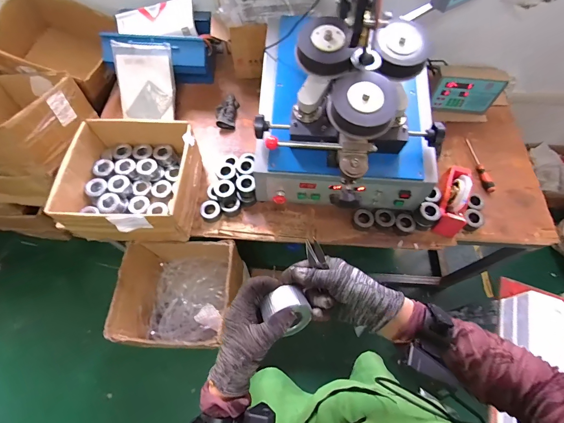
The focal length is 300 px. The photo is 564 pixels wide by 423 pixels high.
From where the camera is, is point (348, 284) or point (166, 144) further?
point (166, 144)

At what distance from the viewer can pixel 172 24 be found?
102.3cm

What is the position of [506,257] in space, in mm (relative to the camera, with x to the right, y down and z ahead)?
(1124, 232, 1498)

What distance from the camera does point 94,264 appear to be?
157.9cm

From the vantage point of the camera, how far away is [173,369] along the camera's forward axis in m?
1.429

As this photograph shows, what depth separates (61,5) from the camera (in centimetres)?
108.3

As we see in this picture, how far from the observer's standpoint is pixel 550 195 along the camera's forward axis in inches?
59.73

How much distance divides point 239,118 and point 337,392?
0.914 meters

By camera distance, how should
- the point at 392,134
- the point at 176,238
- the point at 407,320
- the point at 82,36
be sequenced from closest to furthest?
the point at 407,320 < the point at 392,134 < the point at 176,238 < the point at 82,36

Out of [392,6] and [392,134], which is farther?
[392,6]

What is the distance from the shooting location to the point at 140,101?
1039 mm

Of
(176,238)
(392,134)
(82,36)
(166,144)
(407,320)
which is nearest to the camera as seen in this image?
(407,320)

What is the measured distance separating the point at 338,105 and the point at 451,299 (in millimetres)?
1291

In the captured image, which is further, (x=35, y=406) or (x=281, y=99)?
(x=35, y=406)

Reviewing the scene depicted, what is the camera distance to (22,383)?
4.590 ft

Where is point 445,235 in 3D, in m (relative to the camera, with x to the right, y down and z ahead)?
(0.483, 0.070, 0.882)

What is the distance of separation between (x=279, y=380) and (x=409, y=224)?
0.580 meters

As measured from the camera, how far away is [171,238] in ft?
2.825

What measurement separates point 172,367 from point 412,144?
4.666 ft

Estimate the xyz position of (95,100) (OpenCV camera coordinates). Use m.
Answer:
(-0.672, -0.401, 1.080)

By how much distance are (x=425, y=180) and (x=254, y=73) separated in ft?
2.419

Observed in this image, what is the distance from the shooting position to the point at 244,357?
349 mm

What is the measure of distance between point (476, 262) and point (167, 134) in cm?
156.0
